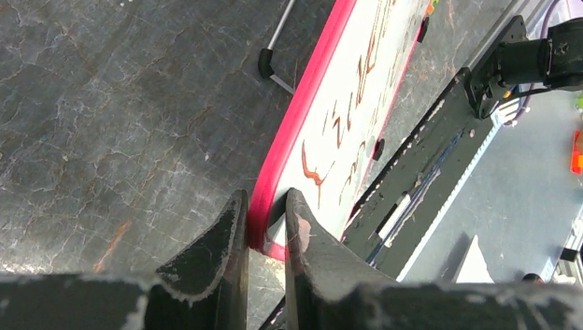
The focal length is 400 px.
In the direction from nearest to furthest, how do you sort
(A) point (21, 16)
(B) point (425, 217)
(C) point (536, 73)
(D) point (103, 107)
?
(A) point (21, 16)
(D) point (103, 107)
(B) point (425, 217)
(C) point (536, 73)

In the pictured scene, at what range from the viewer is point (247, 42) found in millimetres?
347

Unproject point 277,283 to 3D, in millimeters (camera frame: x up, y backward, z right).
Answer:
(-113, -391, -14)

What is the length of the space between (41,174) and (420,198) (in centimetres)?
42.7

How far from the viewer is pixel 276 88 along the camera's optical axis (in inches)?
14.59

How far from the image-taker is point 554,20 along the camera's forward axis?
755 millimetres

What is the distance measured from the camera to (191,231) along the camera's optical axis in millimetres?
329

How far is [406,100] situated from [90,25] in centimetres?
36.0

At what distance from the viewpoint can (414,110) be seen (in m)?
0.506

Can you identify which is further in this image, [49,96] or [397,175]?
[397,175]

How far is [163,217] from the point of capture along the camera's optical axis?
313 millimetres

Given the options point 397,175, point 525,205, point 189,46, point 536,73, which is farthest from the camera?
point 525,205

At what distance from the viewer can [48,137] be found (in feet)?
0.843

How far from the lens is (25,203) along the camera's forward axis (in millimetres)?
253

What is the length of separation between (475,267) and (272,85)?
1.450 feet

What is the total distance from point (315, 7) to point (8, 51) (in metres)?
0.265

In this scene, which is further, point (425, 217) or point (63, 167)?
point (425, 217)

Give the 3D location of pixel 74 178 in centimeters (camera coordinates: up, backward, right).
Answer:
(-0.9, -27.0, -14.9)

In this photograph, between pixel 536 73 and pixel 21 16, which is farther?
pixel 536 73

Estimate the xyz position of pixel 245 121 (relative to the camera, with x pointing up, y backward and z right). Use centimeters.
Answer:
(3.8, -35.3, -4.1)

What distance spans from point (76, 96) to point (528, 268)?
2.595 feet

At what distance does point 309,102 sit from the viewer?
0.127 meters

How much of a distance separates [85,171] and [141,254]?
0.077 meters
